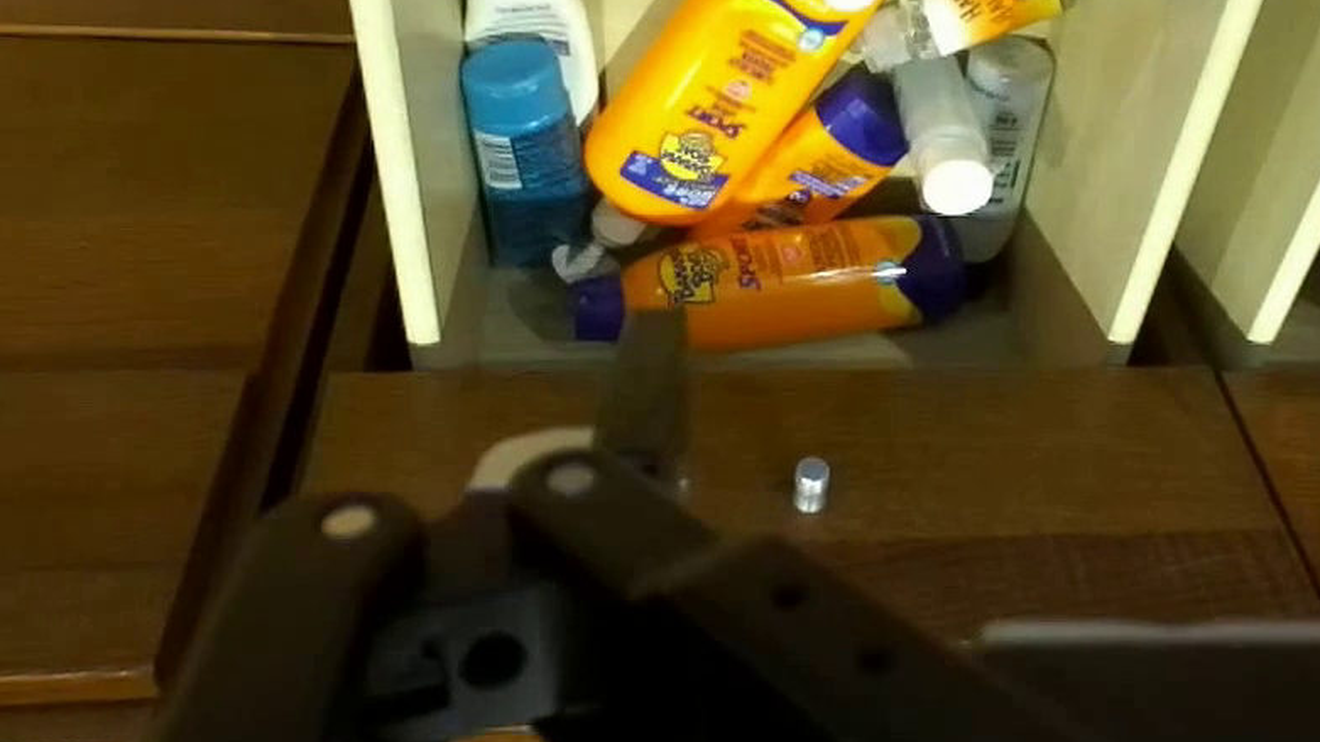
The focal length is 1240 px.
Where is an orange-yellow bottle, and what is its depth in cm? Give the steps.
Position in the image: (763, 27)
Edge pixels: (666, 27), (791, 118)
Apparent size = √((791 - 666)² + (118 - 27)²) = 155 px
Real size ≈ 7.2 cm
Depth = focal length × real size / apparent size = 1240 × 7.2 / 155 = 57.6 cm
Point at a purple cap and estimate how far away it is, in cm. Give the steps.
Position in the image: (854, 109)
Edge pixels: (835, 82), (902, 158)
Apparent size = √((902 - 835)² + (158 - 82)²) = 101 px
Real size ≈ 4.9 cm
Depth = focal length × real size / apparent size = 1240 × 4.9 / 101 = 60.2 cm
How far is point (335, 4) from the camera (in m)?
0.652
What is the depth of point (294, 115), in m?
0.581
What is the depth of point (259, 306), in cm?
48.6
